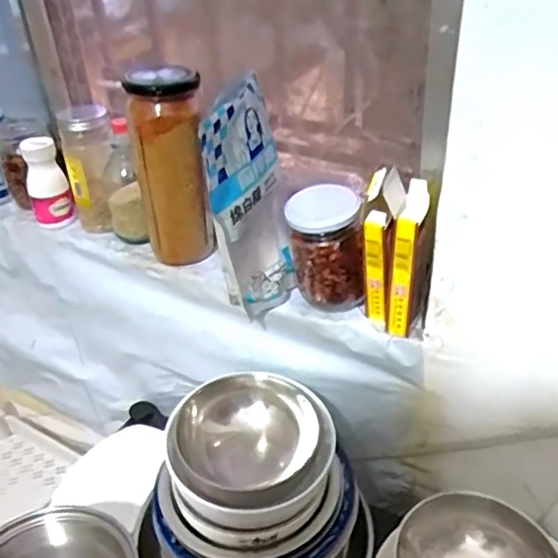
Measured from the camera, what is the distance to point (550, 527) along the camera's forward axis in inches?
23.04

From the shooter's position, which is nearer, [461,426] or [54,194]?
[461,426]

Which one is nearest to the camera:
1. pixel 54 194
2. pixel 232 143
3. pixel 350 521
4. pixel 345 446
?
pixel 232 143

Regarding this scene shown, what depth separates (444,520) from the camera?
530 mm

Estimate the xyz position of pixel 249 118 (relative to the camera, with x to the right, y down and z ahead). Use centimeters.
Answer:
(-2.5, -13.9, 51.7)

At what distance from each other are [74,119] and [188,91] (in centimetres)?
20.0

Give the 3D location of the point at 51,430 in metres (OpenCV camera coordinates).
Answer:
(-0.397, 0.264, 1.038)

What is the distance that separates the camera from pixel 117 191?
2.354 ft

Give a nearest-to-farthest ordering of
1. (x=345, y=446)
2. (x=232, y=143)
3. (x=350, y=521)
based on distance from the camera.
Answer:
(x=232, y=143) < (x=350, y=521) < (x=345, y=446)

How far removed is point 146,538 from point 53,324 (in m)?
0.342

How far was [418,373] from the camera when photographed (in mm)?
578

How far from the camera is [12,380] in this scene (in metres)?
0.988

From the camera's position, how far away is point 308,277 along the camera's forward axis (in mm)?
585

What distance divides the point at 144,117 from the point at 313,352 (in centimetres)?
29.5

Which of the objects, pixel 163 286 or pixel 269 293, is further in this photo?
pixel 163 286

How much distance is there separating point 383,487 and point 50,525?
364mm

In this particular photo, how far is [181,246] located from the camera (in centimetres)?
68.2

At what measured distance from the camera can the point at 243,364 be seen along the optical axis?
2.211 ft

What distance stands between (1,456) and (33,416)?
0.266 feet

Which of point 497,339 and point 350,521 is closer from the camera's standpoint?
point 497,339

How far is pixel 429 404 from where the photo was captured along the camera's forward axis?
0.596 m

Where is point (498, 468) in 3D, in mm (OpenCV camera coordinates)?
(221, 191, 599)

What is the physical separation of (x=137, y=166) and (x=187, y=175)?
69 mm
